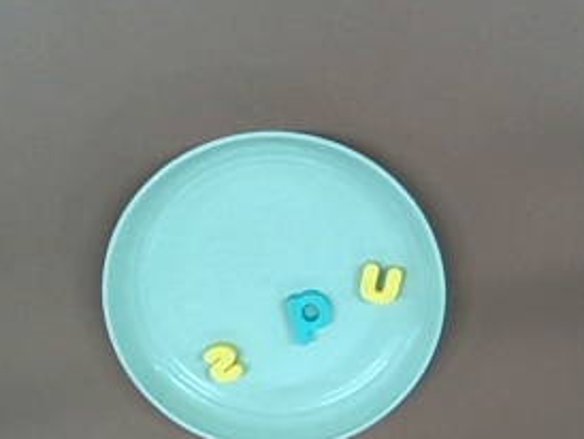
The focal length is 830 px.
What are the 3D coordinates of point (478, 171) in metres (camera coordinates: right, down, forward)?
(0.110, -0.028, 0.482)

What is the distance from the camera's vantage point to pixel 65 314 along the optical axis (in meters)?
0.513

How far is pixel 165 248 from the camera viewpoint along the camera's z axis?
1.623ft

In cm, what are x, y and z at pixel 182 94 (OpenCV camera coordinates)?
(-6.0, -6.8, 47.8)

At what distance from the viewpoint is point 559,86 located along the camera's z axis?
1.540 ft

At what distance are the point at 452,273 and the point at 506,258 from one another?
0.034 m

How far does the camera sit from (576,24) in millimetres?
461

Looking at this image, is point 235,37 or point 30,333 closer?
point 235,37

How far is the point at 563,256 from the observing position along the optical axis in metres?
0.494

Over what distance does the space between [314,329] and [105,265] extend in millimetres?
127

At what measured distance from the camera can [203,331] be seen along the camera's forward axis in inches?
20.02

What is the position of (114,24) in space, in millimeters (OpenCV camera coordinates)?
(-95, -104, 470)

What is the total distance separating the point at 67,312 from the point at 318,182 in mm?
173

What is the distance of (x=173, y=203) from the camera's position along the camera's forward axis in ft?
1.597

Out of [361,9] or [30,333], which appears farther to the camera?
[30,333]

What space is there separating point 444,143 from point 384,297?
9.7 cm

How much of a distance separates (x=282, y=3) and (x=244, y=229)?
0.128 meters

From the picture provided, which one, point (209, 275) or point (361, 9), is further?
point (209, 275)

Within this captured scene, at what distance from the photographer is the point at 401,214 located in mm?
479

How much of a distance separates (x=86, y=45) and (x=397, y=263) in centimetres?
21.2

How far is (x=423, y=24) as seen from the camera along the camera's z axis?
46.4 centimetres
